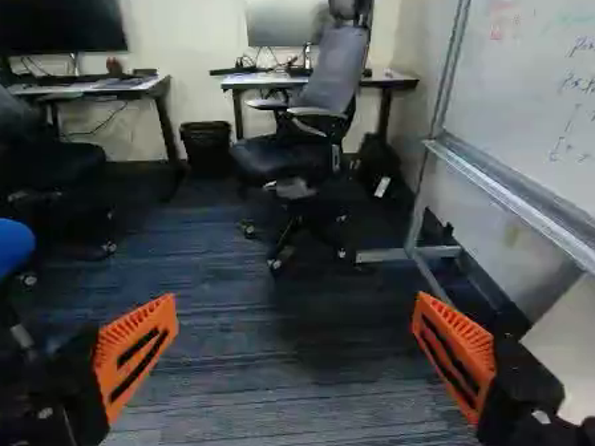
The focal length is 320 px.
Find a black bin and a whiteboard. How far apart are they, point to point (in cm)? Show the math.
Black bin: pixel (203, 137), depth ≈ 237.3 cm
Whiteboard: pixel (575, 90), depth ≈ 66.8 cm
Offset across the image ≈ 131.2 cm
Depth offset = 237.3 − 66.8 = 170.5 cm
Distance = √(offset across the image² + depth offset²) = √(131.2² + 170.5²) = 215.1 cm
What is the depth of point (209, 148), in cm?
242.4
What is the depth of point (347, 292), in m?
1.467
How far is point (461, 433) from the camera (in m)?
0.963
